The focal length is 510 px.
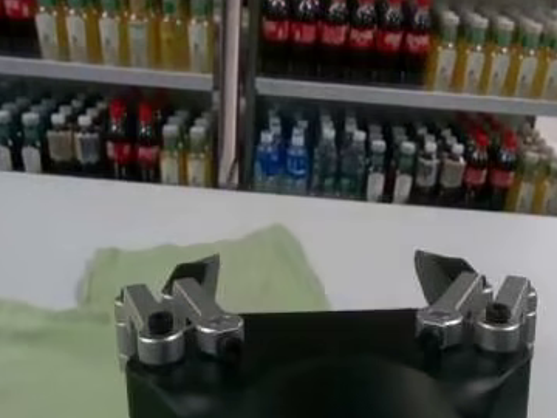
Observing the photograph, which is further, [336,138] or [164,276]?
[336,138]

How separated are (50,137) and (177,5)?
1.556 ft

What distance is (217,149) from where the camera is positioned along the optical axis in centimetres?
139.7

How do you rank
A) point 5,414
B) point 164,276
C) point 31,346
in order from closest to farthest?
point 5,414 < point 31,346 < point 164,276

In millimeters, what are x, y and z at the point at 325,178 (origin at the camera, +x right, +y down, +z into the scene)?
(132, -83, 1399)

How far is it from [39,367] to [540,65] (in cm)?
131.5

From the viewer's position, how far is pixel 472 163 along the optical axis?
1348mm

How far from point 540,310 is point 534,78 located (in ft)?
3.502

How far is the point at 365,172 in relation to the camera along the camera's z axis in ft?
4.579

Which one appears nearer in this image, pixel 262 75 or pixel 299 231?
pixel 299 231

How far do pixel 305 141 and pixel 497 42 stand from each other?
0.558 m

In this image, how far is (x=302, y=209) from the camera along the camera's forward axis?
1.704 ft

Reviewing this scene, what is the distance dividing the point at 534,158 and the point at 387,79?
0.465 metres

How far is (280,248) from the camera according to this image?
1.471 feet

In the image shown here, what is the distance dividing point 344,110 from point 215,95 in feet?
1.417

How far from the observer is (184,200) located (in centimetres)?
52.1

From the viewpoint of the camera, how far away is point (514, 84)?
4.165 feet

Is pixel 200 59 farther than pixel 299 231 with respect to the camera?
Yes

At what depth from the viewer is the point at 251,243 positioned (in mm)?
454

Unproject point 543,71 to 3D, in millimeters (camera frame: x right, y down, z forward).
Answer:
(687, -354, 1249)

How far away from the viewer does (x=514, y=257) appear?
18.07 inches

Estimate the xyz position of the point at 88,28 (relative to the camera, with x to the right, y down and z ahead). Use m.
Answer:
(-0.459, -0.441, 1.284)

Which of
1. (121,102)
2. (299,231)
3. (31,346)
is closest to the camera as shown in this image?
(31,346)
